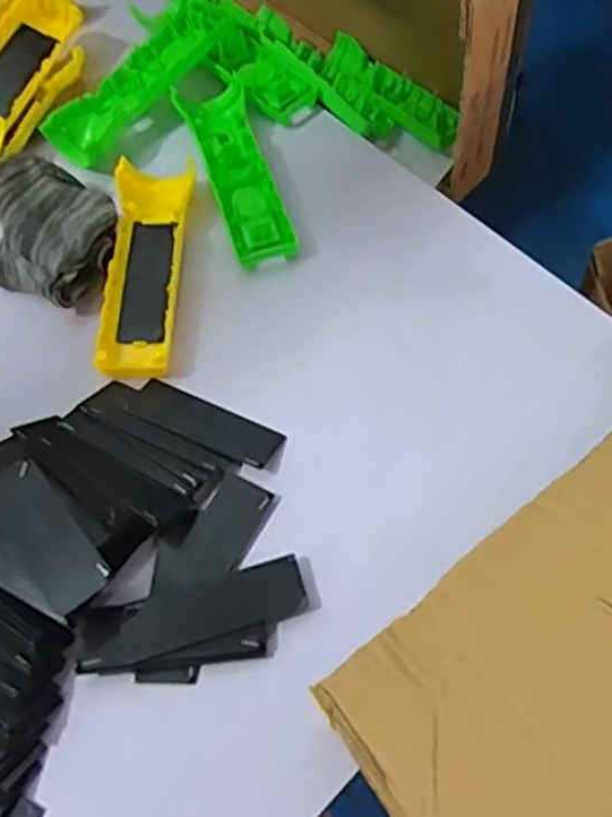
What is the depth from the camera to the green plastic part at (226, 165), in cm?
53.9
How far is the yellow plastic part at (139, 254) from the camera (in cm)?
49.3
